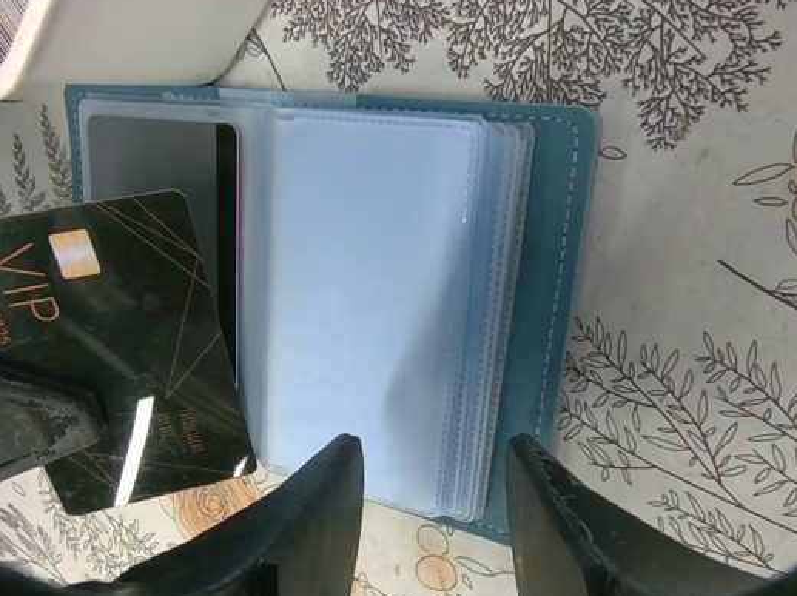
Operator: When adding a border on one side to centre the black VIP-printed plastic card at (110, 353), which side is left without a border, left or right?
Robot: right
Operator: After flipping this image so top swaps with bottom, is the black VIP-printed plastic card at (110, 353) on the left or right?
Robot: left
